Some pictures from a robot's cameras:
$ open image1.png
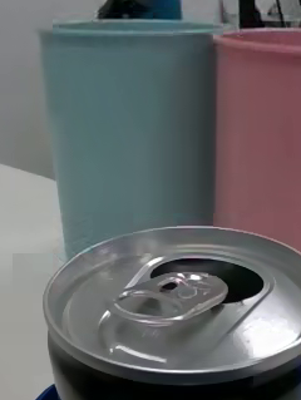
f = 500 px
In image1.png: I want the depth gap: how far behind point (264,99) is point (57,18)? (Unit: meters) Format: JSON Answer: {"answer_m": 1.484}
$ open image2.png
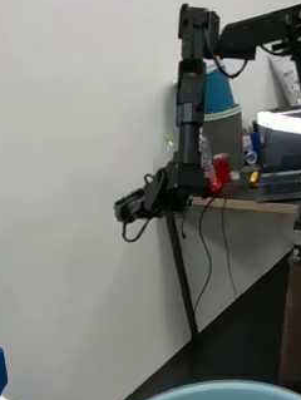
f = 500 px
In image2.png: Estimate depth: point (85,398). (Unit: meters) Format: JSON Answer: {"answer_m": 1.649}
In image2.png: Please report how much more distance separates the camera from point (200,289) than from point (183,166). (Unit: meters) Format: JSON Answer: {"answer_m": 1.344}
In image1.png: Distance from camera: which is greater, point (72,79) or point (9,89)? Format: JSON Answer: {"answer": "point (9,89)"}
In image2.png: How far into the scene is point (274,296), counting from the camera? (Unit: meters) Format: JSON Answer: {"answer_m": 2.221}
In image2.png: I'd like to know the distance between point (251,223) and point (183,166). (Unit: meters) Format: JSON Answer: {"answer_m": 1.636}
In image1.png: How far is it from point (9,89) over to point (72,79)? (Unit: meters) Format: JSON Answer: {"answer_m": 1.395}
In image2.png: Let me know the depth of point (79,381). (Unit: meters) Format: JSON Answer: {"answer_m": 1.628}
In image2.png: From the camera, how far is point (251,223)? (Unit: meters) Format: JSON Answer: {"answer_m": 2.253}
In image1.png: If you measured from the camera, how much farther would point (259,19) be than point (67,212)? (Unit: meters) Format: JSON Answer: {"answer_m": 0.530}
